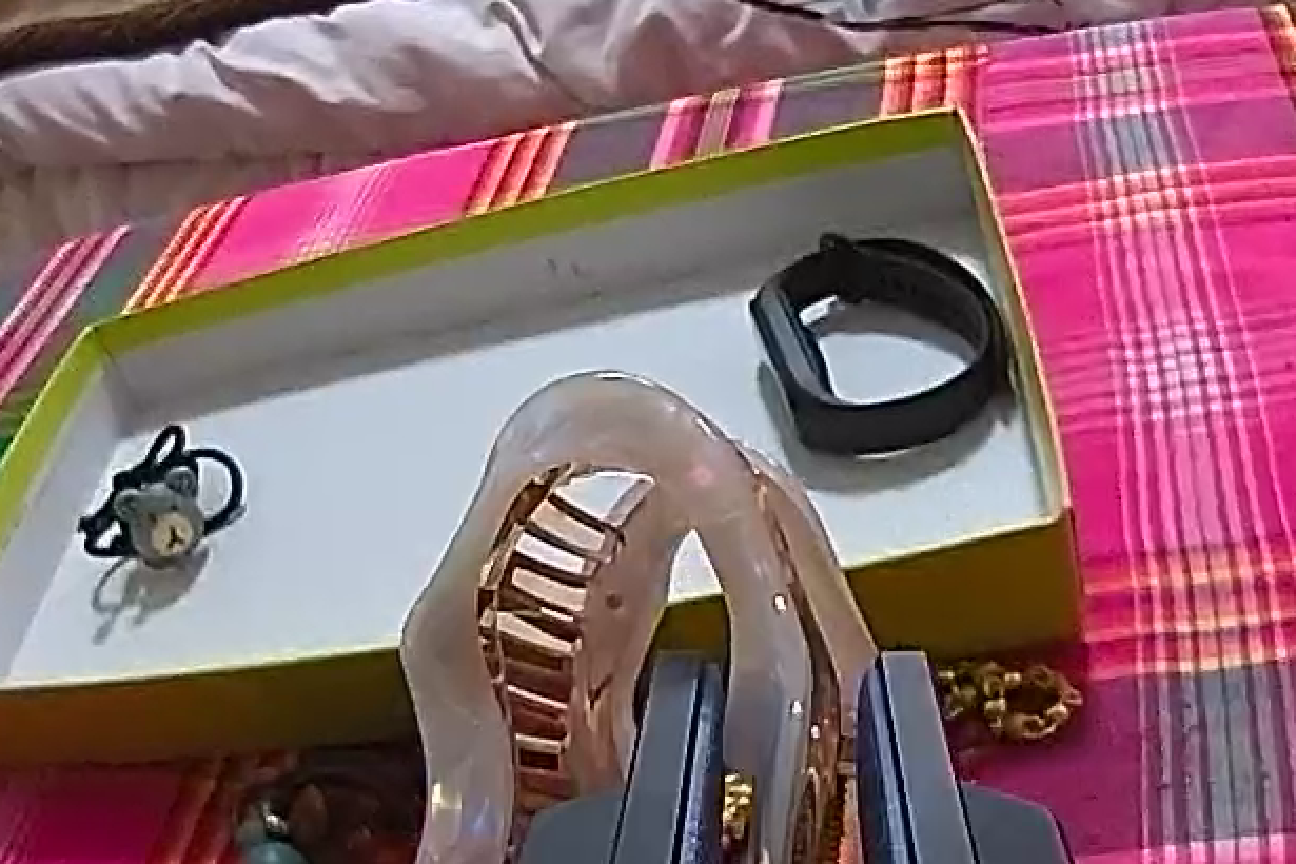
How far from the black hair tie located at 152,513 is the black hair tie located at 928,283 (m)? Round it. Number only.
0.21
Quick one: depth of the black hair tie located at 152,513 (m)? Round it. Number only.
0.31
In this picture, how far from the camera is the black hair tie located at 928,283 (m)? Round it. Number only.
0.31
